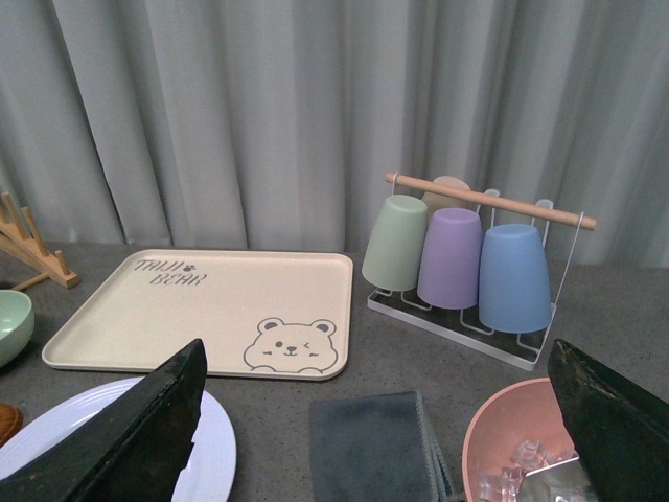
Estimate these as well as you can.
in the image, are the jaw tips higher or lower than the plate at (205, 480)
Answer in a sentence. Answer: The jaw tips are higher in the image.
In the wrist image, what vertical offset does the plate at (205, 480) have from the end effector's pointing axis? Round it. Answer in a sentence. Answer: According to the wrist camera, the plate at (205, 480) sits relative to the claw's center line at 28 cm down.
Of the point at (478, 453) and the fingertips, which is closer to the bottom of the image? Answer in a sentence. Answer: The point at (478, 453) is closer to the bottom edge than the fingertips.
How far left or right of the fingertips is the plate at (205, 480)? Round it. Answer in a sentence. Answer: The off-center distance of the plate at (205, 480) from the gripper centerline is 12 cm to the left.
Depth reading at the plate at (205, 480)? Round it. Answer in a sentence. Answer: The camera's distance to the plate at (205, 480) comes out to 36 cm.
